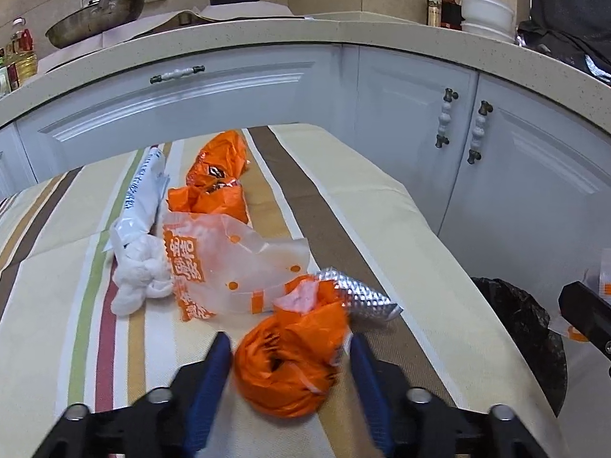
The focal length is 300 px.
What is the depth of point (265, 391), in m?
0.096
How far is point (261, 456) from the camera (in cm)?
10.3
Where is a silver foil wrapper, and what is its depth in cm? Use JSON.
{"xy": [363, 301], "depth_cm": 13.3}
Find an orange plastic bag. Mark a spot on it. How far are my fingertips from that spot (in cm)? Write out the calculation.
Where the fingertips would meet: pixel (291, 343), depth: about 13.1 cm
Orange plastic bag: pixel (286, 362), depth: about 10.3 cm
Forward = object depth - fingertip depth = 10.3 - 13.1 = -2.8 cm
Right of the fingertips: about -0.2 cm
Down from the fingertips: about 0.0 cm
Distance = sqrt(forward^2 + right^2 + down^2) = sqrt((-2.8)^2 + (-0.2)^2 + 0.0^2) = 2.8 cm
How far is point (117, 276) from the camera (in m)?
0.142
